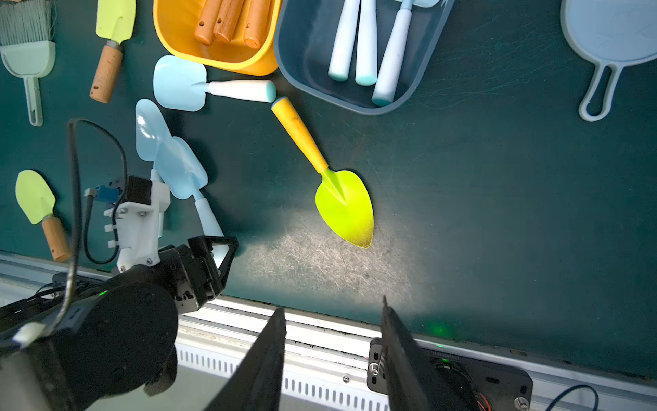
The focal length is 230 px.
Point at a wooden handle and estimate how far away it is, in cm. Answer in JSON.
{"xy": [113, 56], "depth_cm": 35.2}
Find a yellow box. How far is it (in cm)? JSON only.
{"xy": [176, 14], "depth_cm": 29.7}
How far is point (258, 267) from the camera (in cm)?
36.0
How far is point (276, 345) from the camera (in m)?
0.074
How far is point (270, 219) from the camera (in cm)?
34.7
